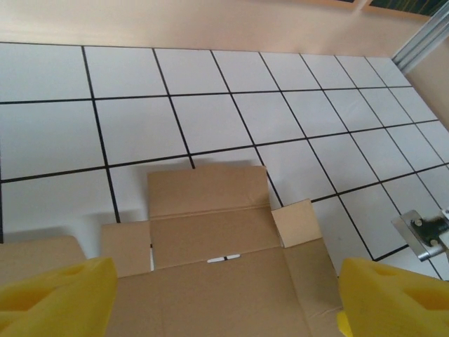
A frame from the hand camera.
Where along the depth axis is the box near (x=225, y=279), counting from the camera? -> 11.6 in.
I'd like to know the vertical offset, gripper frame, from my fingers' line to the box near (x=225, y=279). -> Down: 6.4 in.
